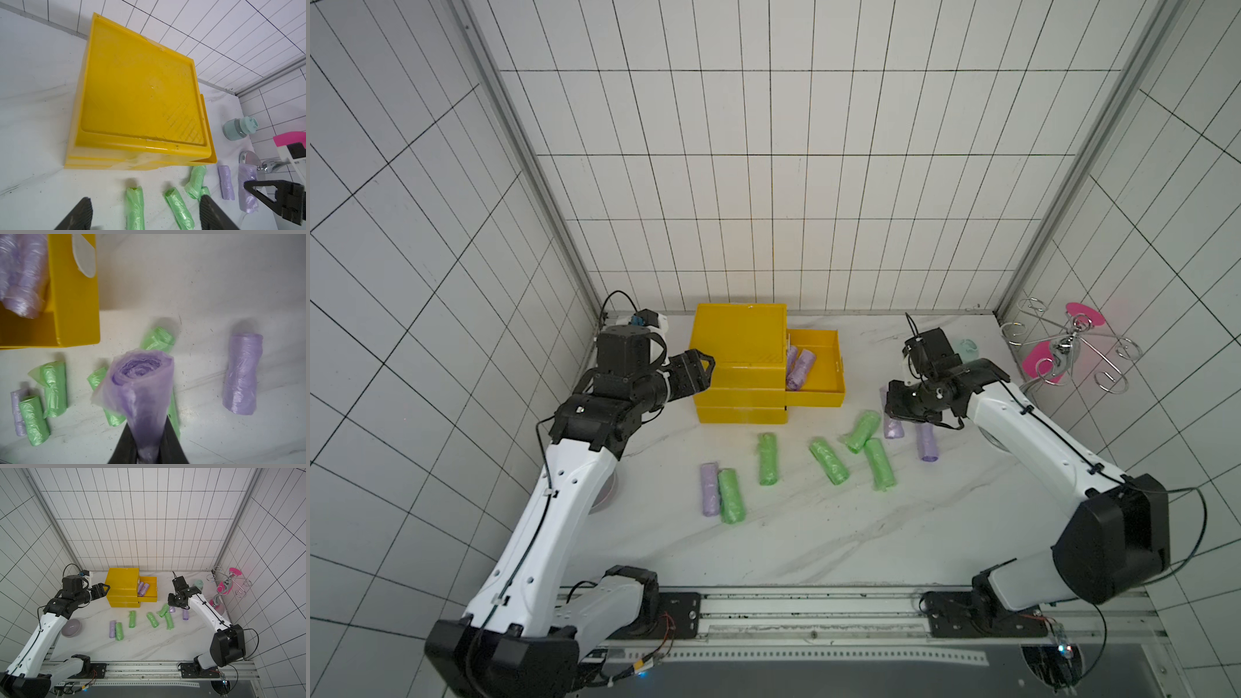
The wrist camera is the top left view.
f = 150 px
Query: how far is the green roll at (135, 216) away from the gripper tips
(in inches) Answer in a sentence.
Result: The separation between the fingertips and the green roll at (135, 216) measures 11.1 inches.
